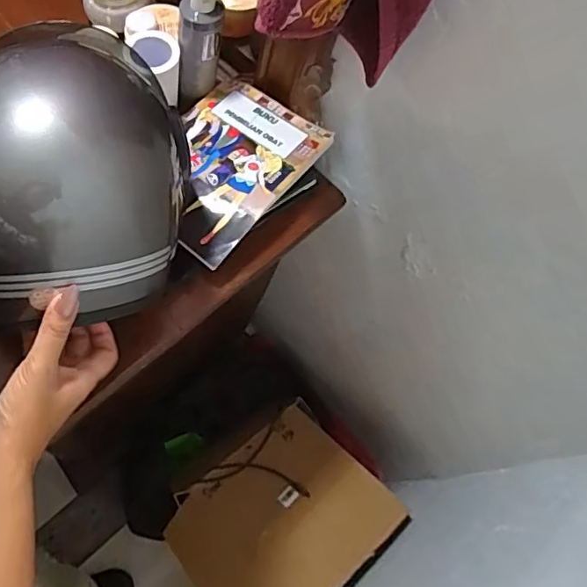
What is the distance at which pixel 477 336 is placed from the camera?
75.8 centimetres

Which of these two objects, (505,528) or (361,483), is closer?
(505,528)

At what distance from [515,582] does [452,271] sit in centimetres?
30.1

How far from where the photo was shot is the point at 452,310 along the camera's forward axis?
0.759 metres

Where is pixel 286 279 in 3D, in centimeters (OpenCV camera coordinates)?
(-1.8, -3.6, 114.8)

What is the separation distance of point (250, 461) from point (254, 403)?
7.04 inches

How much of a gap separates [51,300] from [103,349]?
0.286 ft

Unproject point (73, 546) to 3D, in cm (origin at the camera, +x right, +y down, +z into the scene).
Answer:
(-46.2, 51.1, 121.9)

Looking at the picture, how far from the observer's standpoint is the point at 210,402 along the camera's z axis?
1.242 m

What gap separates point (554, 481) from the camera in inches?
30.75

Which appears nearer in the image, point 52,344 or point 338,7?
point 52,344

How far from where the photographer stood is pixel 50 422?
394 millimetres

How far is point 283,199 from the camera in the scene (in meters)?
0.608

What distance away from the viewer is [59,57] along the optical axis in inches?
15.99

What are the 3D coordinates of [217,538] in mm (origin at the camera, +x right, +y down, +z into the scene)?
(-134, 384, 1005)

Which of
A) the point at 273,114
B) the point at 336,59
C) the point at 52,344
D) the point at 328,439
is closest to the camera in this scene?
the point at 52,344

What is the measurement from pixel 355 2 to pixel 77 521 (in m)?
1.176

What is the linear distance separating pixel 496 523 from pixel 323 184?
453 mm

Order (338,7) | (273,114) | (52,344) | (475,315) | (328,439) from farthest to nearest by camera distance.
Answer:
(328,439) → (475,315) → (273,114) → (338,7) → (52,344)

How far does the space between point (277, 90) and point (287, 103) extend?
0.029 metres

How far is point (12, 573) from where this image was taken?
14.17 inches

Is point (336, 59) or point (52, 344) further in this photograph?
point (336, 59)

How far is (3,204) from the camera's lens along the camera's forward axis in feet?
1.269
